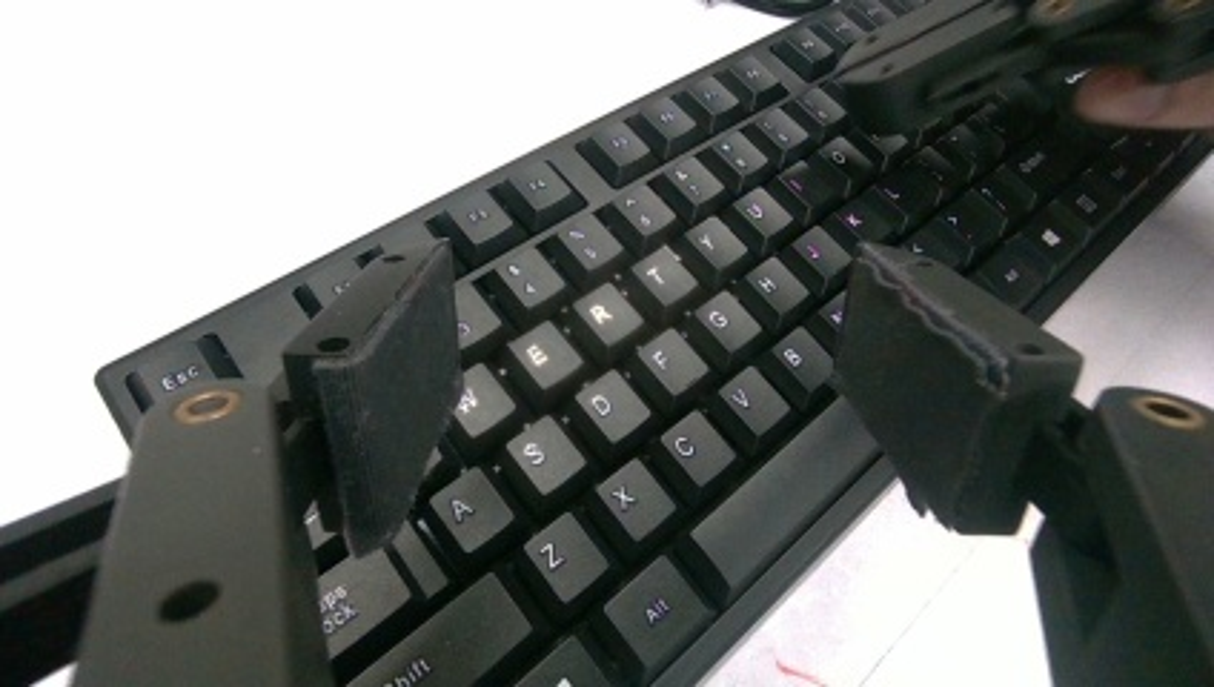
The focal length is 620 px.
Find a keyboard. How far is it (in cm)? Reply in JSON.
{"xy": [659, 465], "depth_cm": 14.0}
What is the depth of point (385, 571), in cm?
11.9
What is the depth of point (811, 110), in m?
0.195
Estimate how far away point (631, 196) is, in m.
0.168
